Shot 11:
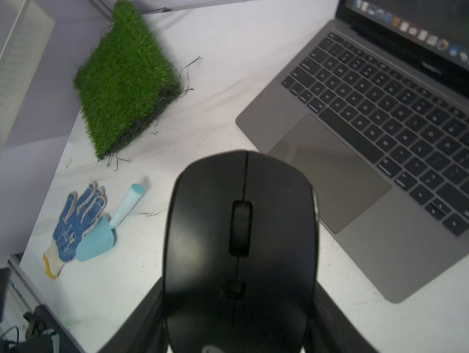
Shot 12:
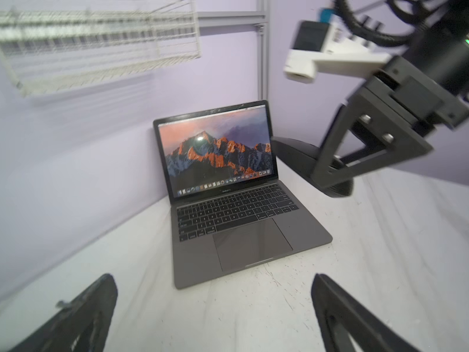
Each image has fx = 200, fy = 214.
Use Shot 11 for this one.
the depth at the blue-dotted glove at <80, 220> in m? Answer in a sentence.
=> Its depth is about 0.454 meters.
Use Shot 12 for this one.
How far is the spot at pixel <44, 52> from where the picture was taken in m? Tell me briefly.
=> About 0.294 meters.
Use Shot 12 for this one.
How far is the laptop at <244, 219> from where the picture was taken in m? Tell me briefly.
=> Estimated at 0.447 meters.
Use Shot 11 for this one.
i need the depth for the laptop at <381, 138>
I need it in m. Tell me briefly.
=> Looks like 0.247 meters.
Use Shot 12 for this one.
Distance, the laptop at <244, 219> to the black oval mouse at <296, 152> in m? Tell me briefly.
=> roughly 0.267 meters
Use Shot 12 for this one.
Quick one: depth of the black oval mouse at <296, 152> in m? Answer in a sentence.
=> The depth is 0.209 meters.
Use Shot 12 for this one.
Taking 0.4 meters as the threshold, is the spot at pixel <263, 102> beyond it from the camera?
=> yes
